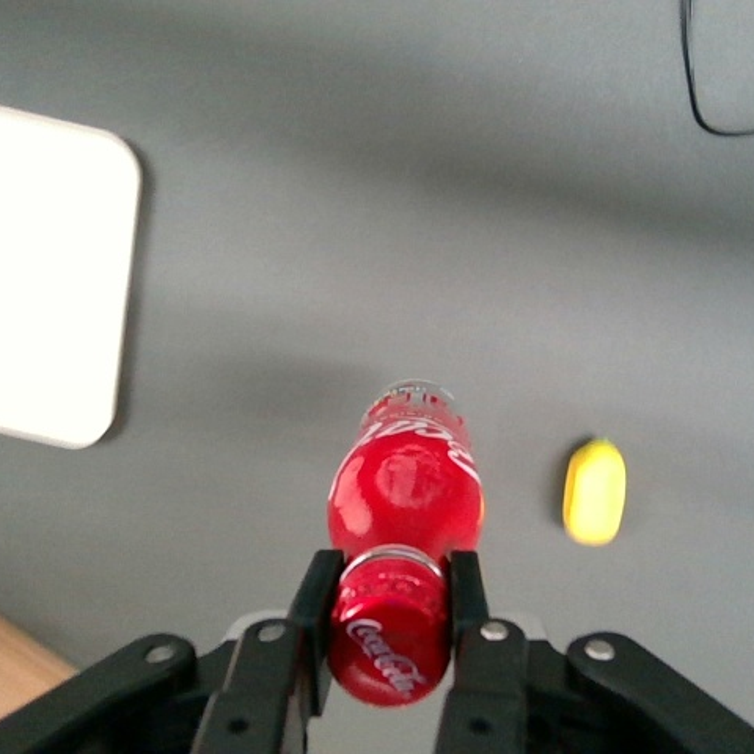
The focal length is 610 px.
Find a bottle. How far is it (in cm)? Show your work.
Pixel: (407, 506)
Endpoints: (332, 542), (476, 542)
Size in the image = 476 − 332 = 144 px
Actual size ≈ 4.1 cm
Depth = focal length × actual size ÷ size in the image = 610 × 4.1 ÷ 144 = 17.4 cm
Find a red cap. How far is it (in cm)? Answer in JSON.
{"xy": [390, 651], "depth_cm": 12.0}
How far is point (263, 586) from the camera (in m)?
0.562
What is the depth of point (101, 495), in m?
0.546
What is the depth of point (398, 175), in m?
0.480
